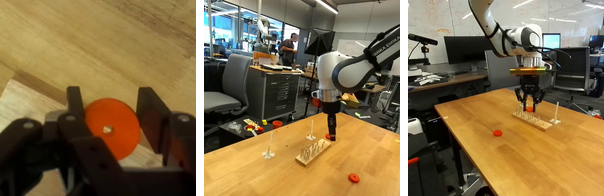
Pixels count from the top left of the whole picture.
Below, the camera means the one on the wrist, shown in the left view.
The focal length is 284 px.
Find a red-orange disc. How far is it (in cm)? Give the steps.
Position in the image: (118, 130)
Edge pixels: (93, 101), (136, 147)
Size in pixels = sqrt((136 - 93)**2 + (147 - 101)**2) = 63 px
Actual size ~ 3.8 cm
Distance = focal length * actual size / size in pixels = 284 * 3.8 / 63 = 17.1 cm
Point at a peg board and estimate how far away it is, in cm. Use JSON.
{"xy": [17, 100], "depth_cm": 24.3}
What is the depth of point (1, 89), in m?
0.253
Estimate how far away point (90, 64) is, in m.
0.250
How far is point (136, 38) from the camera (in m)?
0.247
